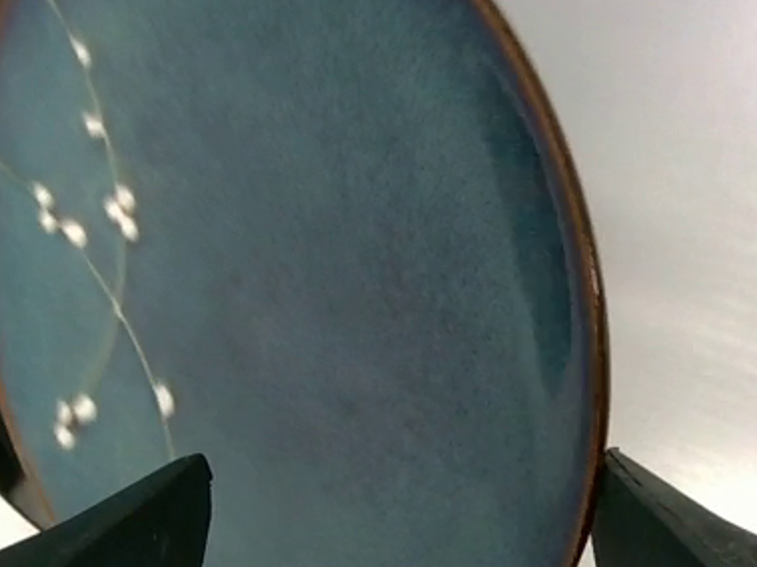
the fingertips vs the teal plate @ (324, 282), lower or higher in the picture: Lower.
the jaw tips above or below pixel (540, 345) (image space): Below.
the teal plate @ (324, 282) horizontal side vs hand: Left.
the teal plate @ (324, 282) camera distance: 7 in.
